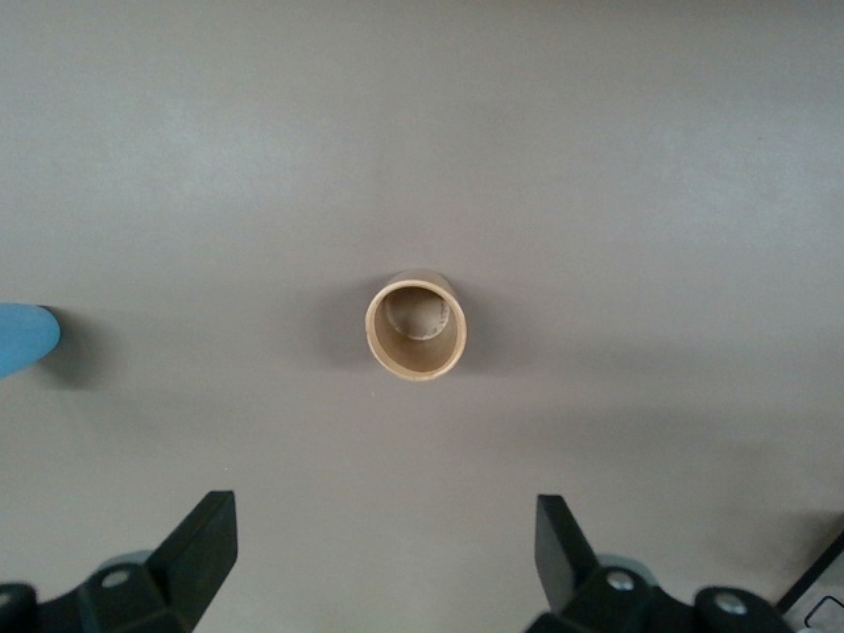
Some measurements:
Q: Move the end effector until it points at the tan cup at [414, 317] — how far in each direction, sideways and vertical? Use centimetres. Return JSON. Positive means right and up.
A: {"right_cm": 0.4, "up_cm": 1.9}
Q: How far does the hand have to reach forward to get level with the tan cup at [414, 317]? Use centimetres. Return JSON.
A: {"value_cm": 36.3}
